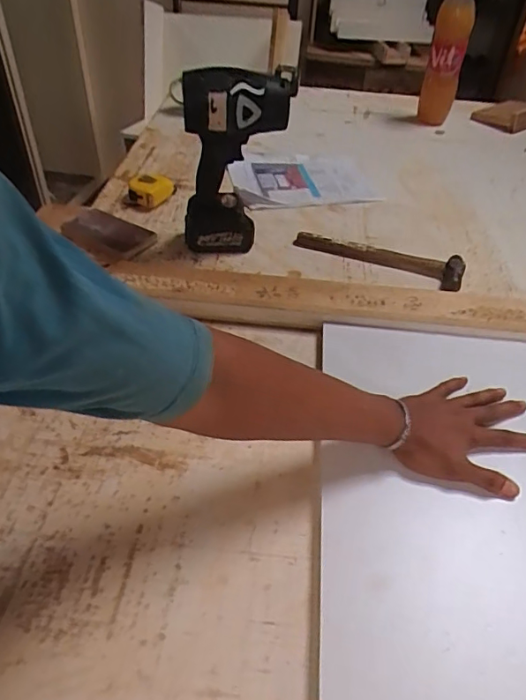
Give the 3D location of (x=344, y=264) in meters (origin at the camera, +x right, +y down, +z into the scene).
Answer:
(0.141, -0.147, 0.886)

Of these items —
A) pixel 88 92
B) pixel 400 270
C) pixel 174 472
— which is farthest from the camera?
pixel 88 92

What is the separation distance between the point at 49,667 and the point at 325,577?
240 mm

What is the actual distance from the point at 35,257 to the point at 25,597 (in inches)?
13.60

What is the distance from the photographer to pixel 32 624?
1.438 ft

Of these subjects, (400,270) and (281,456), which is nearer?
(281,456)

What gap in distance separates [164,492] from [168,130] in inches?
38.88

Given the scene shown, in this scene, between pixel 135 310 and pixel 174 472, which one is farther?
pixel 174 472

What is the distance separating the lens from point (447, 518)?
512 mm

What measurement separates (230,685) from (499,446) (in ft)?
1.206

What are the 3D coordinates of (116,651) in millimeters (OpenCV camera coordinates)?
(-121, 250, 426)

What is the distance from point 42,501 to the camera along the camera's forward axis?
521mm

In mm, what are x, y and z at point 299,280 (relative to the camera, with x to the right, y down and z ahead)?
(57, -107, 796)

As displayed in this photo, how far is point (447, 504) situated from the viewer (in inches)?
20.62

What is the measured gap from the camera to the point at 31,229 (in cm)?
25.4

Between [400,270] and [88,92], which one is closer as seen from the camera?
[400,270]

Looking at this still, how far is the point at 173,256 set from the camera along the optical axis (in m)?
0.865

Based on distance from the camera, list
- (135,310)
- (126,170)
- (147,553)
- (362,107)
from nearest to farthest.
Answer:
(135,310) → (147,553) → (126,170) → (362,107)

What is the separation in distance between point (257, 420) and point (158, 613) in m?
0.194

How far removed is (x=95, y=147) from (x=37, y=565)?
2.146 metres

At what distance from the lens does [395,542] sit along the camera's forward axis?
0.493m

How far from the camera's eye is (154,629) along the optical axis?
44.0 centimetres

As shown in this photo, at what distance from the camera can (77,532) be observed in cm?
49.8
